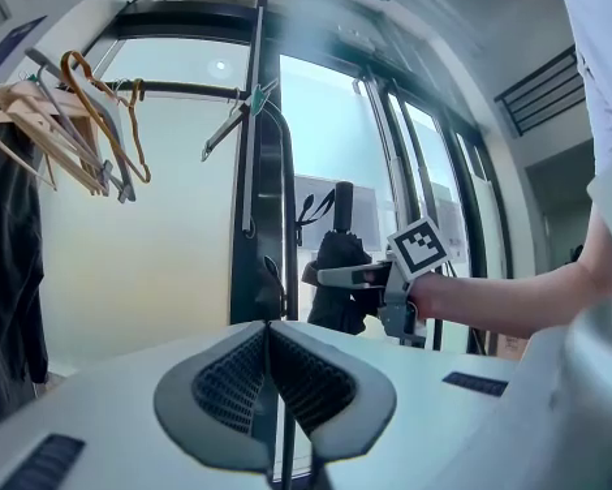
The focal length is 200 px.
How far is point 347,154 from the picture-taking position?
893 mm

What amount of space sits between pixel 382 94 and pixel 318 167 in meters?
0.789

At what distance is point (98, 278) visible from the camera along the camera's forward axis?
413mm

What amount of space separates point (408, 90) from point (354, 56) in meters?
0.558

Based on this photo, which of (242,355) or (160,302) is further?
(160,302)

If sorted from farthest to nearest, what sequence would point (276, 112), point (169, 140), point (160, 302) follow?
point (169, 140) → point (160, 302) → point (276, 112)

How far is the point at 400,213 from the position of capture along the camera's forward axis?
36.28 inches

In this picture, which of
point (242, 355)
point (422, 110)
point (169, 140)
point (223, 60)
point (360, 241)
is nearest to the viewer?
point (242, 355)

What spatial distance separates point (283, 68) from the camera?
83.1 cm

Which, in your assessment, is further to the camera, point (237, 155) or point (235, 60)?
point (235, 60)

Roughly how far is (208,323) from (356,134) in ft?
3.535

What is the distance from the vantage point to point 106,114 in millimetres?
196

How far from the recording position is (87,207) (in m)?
0.409

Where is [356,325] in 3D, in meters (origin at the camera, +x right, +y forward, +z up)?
(0.079, 0.300, -0.123)

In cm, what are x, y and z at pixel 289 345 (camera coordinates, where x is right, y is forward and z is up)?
(-0.6, 9.0, -4.9)

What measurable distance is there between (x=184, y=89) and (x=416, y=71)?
7.788 feet

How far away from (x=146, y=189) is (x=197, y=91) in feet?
1.311

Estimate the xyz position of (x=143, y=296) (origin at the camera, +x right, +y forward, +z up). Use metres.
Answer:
(-0.495, 0.479, -0.176)

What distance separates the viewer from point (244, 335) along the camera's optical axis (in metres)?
0.088

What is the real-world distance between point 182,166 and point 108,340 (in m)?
0.661

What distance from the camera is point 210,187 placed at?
61.1 cm

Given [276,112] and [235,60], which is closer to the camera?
[276,112]

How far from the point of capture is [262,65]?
72.8cm
